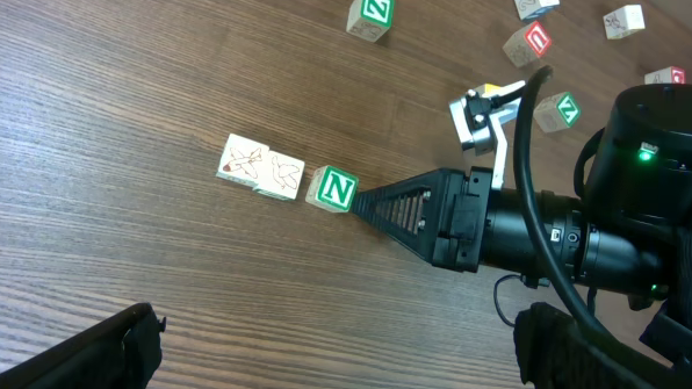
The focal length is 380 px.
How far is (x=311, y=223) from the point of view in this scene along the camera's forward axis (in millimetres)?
318

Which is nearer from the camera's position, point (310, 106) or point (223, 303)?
point (223, 303)

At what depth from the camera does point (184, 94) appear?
287mm

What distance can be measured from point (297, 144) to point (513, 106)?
168mm

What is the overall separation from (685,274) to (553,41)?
34.4 centimetres

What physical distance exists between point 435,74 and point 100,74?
11.47 inches

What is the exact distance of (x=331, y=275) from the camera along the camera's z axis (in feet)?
1.057

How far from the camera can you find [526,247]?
0.232 metres

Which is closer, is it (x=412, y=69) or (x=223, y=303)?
(x=223, y=303)

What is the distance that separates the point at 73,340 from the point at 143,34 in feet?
0.902

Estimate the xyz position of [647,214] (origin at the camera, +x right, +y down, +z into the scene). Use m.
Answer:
(0.158, 0.010, 0.198)

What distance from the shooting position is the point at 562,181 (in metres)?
0.434

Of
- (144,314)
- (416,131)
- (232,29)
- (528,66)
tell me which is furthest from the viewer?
(528,66)

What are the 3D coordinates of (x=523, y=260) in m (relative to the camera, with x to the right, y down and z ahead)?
(0.111, 0.041, 0.237)

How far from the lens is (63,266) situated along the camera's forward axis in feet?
0.825

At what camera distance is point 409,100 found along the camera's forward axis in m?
0.363

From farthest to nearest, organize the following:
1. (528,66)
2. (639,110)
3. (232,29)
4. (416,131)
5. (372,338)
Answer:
(528,66), (416,131), (372,338), (232,29), (639,110)

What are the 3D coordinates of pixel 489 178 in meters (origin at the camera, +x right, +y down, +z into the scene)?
(0.088, -0.010, 0.233)

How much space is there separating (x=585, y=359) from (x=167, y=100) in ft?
0.971

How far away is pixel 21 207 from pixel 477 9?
0.443 m

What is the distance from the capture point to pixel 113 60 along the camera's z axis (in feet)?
0.886

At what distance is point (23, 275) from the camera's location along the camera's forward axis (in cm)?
24.3
